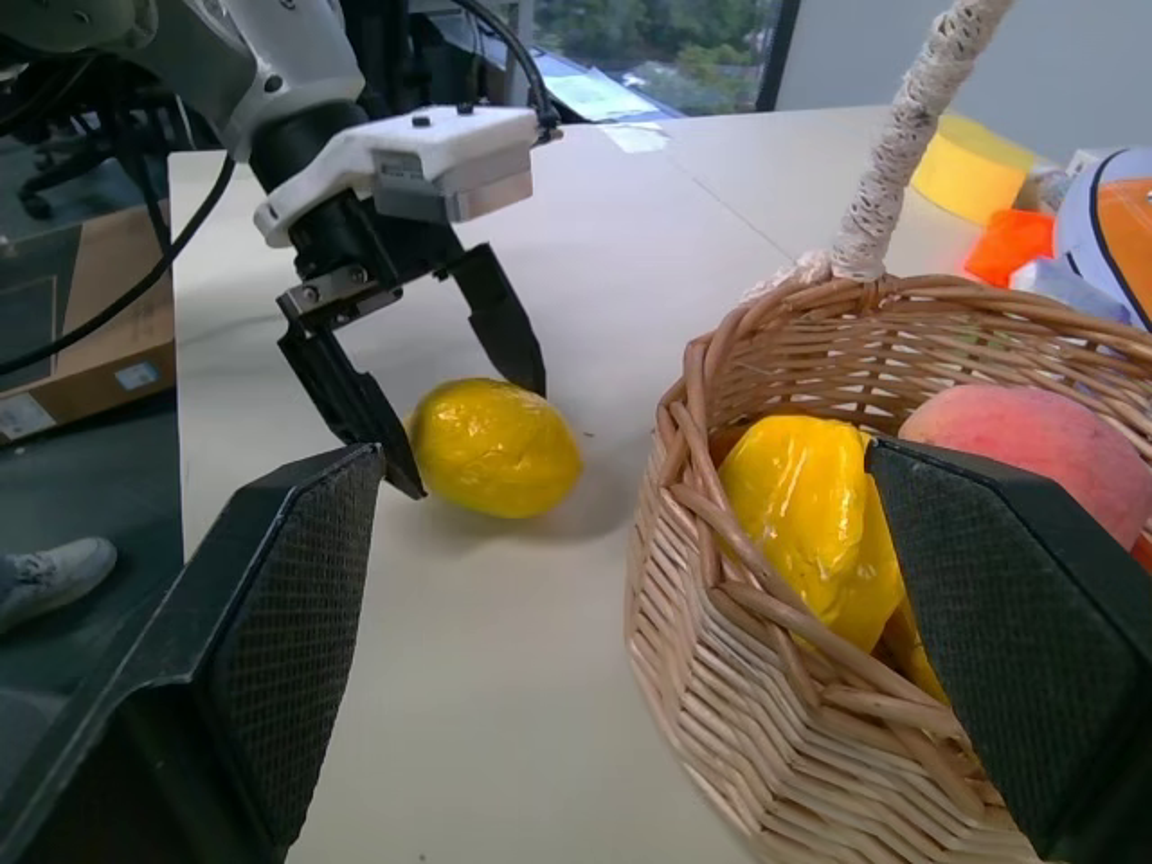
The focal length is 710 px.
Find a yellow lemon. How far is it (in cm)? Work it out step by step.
Pixel: (494, 449)
Edges: (415, 409), (572, 487)
Apparent span = √((572 − 415)² + (487 − 409)²) = 175 px
True span ≈ 6.7 cm
Distance = focal length × true span ÷ apparent span = 710 × 6.7 ÷ 175 = 27.2 cm
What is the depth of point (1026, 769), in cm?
6.9
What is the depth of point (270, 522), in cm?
6.9
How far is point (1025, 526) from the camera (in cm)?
6.9
